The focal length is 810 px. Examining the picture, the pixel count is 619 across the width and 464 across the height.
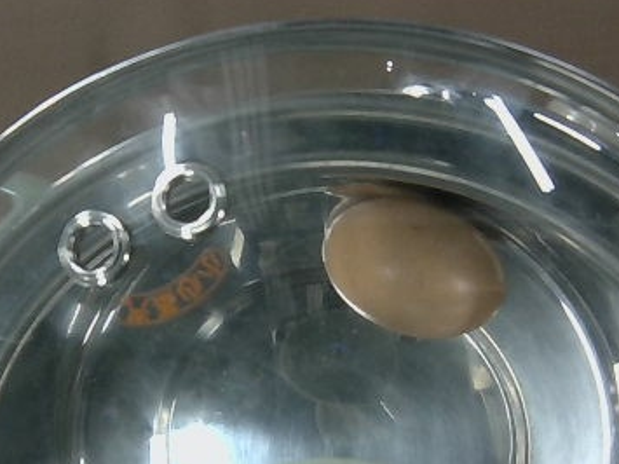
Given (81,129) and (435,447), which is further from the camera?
(435,447)

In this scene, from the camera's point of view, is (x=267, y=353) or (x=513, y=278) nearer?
(x=513, y=278)

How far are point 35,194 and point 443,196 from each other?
10.7 cm

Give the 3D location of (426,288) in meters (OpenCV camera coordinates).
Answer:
(0.035, 0.017, 0.245)

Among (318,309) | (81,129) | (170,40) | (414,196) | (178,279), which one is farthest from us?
(170,40)

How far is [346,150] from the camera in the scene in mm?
206

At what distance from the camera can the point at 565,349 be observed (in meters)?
0.266

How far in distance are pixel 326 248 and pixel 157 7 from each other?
12.9 cm

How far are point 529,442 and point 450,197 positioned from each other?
0.351 ft

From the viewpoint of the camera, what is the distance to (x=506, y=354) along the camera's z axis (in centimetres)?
27.7

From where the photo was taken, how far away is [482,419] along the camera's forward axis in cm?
28.4

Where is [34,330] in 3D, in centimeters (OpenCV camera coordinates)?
(-7.4, 2.6, 21.3)

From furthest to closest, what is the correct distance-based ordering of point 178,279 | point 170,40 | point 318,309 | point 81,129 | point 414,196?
point 170,40, point 318,309, point 178,279, point 414,196, point 81,129

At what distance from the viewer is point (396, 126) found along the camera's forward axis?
20.1 centimetres

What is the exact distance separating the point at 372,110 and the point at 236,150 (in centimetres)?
3.5

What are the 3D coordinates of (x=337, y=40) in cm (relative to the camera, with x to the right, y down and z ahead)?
(0.6, -4.5, 19.4)

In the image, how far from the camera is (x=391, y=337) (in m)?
0.284

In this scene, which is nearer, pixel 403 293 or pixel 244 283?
pixel 403 293

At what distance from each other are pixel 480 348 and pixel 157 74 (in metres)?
0.151

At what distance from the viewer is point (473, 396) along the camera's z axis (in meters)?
0.284

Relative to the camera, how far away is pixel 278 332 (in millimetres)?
286

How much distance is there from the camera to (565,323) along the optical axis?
262 mm

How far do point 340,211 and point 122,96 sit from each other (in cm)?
8.0
